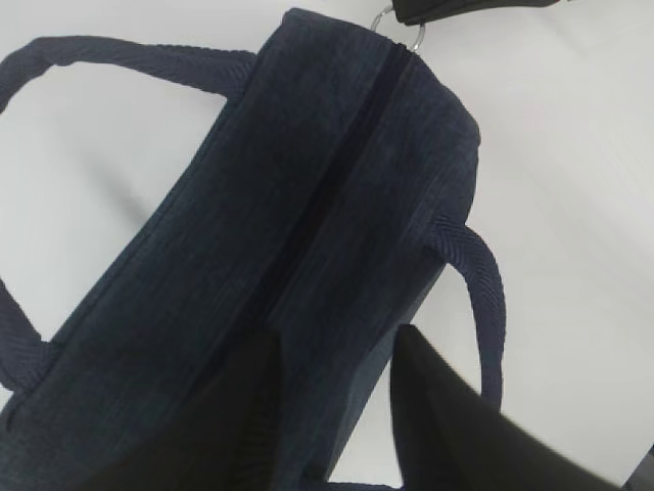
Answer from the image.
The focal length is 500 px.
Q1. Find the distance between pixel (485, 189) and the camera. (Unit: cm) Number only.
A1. 36.7

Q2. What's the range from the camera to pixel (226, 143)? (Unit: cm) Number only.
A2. 11.6

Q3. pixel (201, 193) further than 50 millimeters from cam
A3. yep

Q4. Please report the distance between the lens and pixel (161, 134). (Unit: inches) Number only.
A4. 13.8

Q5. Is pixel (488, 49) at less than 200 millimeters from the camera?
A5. nope

